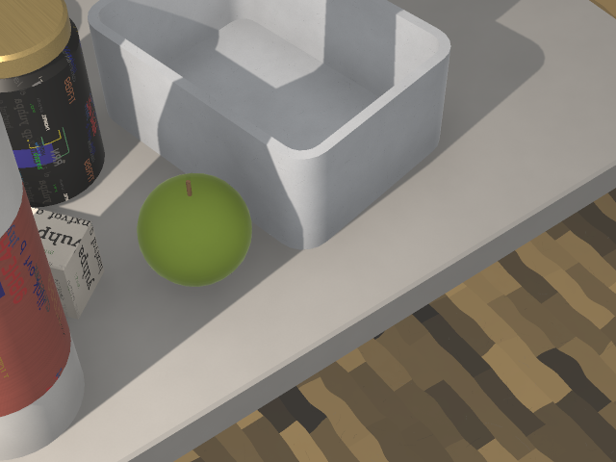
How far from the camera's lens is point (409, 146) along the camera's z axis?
63.0cm

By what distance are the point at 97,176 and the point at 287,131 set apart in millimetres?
120

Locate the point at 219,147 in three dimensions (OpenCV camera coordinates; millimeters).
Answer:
(-49, -47, 598)

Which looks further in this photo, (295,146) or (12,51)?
(295,146)

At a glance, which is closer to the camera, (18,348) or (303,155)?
(18,348)

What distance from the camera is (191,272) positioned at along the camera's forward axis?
56.2cm

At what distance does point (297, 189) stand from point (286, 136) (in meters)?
0.101

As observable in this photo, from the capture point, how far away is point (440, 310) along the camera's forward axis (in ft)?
4.764

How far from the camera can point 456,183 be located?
64.2 centimetres

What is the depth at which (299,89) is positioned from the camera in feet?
2.268

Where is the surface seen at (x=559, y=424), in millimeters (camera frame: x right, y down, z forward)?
(316, 243, 1338)

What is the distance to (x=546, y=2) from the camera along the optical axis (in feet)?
2.464

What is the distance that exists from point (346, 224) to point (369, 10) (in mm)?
132

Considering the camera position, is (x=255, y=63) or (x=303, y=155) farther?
(x=255, y=63)

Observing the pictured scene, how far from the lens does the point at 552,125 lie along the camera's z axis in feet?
2.207

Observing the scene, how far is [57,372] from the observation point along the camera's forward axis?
0.507 m

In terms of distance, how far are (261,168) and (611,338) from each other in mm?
962
